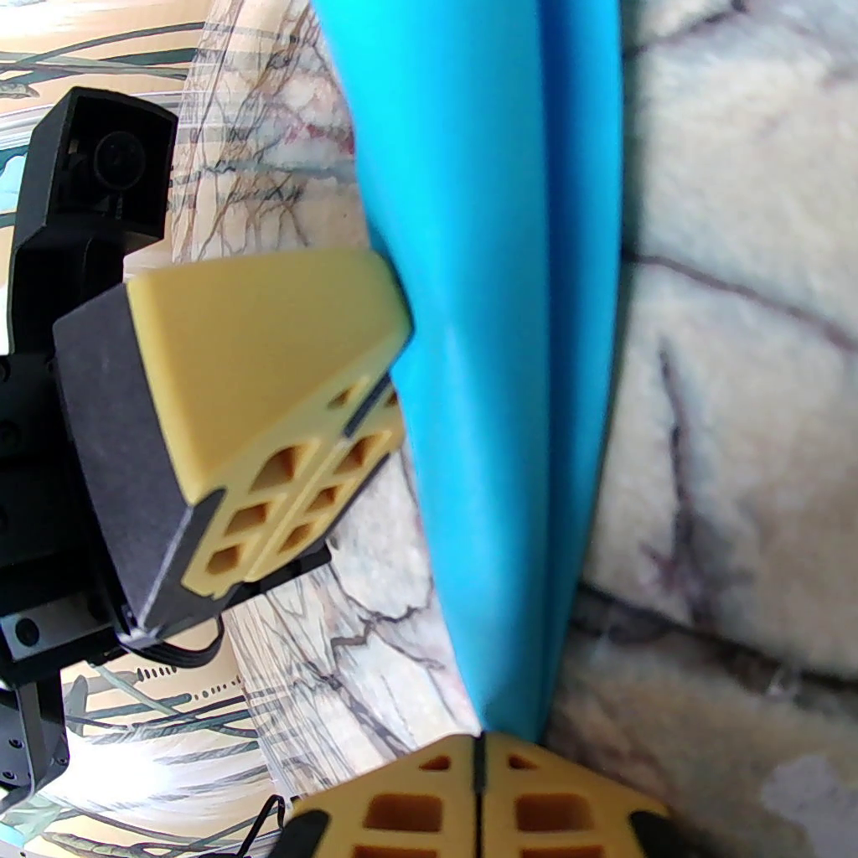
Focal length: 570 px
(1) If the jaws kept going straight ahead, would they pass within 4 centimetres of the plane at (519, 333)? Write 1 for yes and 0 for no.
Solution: 0
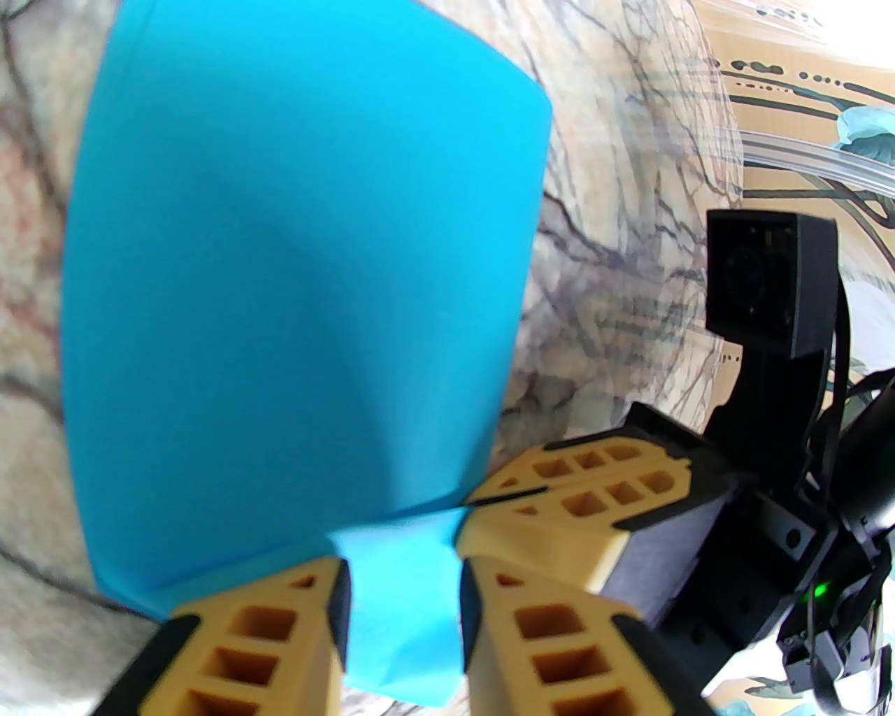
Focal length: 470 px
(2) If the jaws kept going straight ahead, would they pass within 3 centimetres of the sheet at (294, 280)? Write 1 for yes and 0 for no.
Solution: 0
